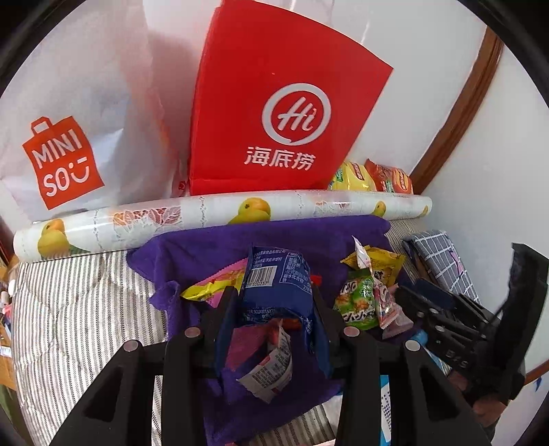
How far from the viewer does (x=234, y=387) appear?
0.521ft

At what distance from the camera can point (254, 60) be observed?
0.473ft

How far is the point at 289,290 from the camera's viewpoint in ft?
0.340

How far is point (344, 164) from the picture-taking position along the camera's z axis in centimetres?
39.1

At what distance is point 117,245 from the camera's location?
0.188 m

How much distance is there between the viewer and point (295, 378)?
175 mm

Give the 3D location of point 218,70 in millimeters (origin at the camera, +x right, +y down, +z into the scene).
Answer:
(-48, -153, 144)

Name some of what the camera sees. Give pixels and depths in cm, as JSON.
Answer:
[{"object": "blue snack packet", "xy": [275, 285], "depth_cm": 10.8}]

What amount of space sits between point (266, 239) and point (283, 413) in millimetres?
192

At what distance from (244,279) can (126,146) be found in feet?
0.545

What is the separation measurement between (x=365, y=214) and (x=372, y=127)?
0.763ft

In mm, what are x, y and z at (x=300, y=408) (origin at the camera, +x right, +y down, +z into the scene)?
(25, 146, 136)

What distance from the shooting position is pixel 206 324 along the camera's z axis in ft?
0.265

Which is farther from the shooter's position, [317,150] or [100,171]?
[317,150]

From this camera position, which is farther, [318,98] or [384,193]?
[384,193]

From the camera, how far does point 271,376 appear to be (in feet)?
0.457

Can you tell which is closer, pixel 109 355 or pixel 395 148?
pixel 109 355

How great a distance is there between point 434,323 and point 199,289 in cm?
20.6
